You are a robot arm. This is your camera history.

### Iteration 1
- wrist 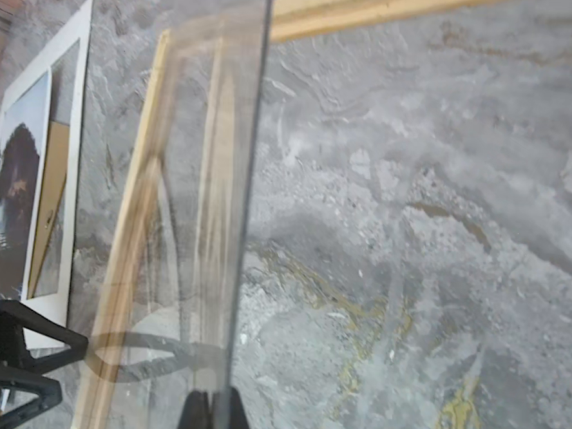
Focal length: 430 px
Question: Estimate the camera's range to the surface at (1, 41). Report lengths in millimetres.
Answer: 768 mm

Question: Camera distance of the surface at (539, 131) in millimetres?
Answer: 197 mm

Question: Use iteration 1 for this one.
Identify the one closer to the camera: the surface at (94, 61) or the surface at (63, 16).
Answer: the surface at (94, 61)


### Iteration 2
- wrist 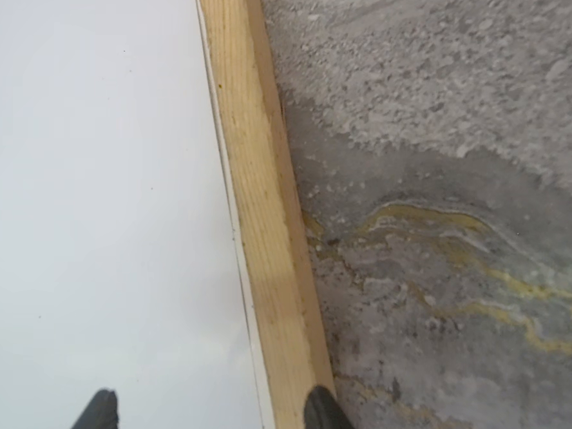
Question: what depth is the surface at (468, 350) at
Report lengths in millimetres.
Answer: 132 mm

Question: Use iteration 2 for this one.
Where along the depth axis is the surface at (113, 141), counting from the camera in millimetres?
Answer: 145 mm


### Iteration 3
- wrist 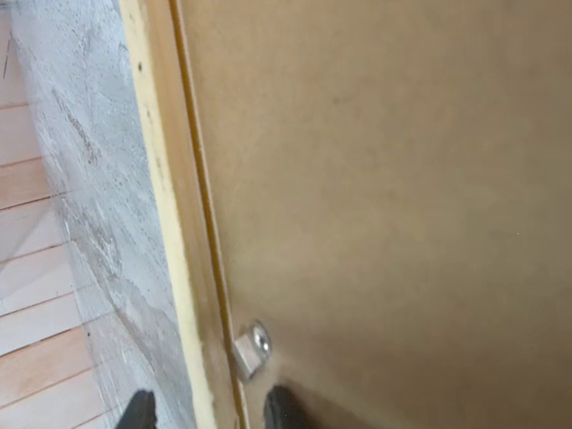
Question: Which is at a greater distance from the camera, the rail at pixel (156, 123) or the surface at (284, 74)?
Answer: the rail at pixel (156, 123)


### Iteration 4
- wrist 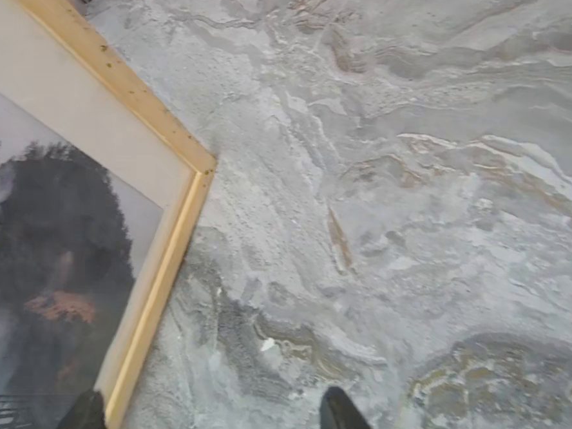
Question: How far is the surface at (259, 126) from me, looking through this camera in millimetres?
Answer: 412 mm

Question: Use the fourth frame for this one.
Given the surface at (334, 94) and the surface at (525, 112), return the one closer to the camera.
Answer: the surface at (525, 112)

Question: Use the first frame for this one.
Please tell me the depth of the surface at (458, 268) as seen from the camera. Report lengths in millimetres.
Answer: 208 mm

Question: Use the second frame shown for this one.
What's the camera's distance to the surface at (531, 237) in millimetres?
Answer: 127 mm

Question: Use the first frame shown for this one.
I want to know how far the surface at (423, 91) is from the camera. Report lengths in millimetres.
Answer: 227 mm

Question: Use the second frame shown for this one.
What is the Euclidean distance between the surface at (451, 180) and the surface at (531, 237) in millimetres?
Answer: 23 mm

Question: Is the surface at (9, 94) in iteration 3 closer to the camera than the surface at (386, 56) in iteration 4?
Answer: no

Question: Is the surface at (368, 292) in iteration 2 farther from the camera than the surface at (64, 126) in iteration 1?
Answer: no

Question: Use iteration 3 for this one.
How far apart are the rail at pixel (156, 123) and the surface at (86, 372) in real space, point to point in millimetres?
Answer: 648 mm

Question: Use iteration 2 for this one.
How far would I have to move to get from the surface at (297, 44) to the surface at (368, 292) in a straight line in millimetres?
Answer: 76 mm

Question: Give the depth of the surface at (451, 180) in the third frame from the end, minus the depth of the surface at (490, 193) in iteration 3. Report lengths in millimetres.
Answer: 75 mm

